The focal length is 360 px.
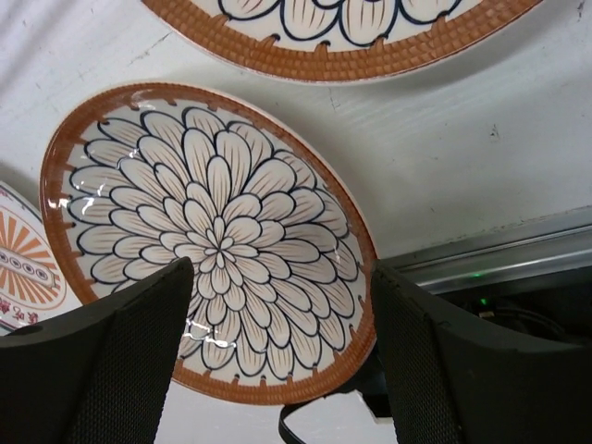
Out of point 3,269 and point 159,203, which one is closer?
point 159,203

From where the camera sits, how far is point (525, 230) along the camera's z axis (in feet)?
0.58

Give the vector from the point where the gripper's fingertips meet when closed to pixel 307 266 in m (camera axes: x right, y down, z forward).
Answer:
(0.013, 0.007, 0.065)

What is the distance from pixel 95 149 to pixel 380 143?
153 mm

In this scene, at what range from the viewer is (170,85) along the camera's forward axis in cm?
15.8

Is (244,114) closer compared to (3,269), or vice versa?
(244,114)

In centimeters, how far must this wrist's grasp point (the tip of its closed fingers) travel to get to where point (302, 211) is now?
5.6

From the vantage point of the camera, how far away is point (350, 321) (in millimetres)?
209

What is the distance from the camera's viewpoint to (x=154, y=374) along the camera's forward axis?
0.11m

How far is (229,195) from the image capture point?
209 mm

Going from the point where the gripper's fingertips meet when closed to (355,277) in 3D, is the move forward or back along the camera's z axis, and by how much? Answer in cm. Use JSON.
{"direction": "forward", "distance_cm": 4.5}

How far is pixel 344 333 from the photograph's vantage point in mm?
213

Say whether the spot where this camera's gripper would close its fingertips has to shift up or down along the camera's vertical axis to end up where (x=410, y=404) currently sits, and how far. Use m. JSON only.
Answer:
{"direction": "down", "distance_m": 0.031}

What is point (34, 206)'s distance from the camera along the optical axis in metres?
0.26

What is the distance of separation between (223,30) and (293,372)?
195 millimetres

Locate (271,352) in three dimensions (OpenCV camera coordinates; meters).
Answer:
(-0.017, 0.085, 0.244)

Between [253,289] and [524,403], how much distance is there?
0.636 ft

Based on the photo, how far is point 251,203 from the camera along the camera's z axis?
0.21 metres

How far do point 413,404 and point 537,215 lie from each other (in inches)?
5.01

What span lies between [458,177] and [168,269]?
0.449 ft

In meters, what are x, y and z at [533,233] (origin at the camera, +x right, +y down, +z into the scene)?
(0.117, 0.003, 0.177)

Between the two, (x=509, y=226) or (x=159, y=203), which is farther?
(x=159, y=203)

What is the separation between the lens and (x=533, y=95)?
148 mm

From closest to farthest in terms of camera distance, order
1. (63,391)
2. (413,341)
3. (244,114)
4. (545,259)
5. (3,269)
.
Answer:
(63,391) → (413,341) → (244,114) → (545,259) → (3,269)

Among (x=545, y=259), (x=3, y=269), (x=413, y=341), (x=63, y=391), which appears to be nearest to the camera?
(x=63, y=391)

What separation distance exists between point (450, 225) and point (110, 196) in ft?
0.66

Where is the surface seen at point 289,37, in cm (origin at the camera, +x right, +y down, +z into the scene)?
(-0.3, -7.8, 14.7)
